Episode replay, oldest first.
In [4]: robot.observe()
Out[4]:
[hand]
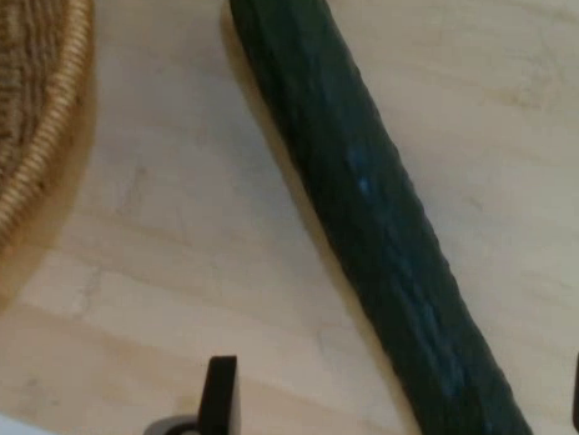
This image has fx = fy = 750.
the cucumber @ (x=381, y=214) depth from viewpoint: 28cm
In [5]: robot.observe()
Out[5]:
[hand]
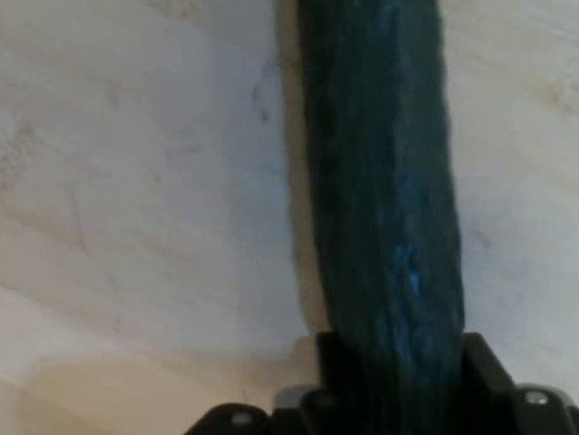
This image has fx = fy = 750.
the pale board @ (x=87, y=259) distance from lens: 21cm
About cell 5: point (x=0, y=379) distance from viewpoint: 21cm
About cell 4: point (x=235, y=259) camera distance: 31cm
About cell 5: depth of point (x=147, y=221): 21cm
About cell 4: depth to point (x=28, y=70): 32cm
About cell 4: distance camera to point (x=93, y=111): 33cm
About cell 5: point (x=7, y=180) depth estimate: 21cm
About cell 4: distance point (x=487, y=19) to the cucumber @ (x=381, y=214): 11cm
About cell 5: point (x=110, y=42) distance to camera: 21cm
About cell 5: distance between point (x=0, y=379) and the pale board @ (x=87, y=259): 4cm
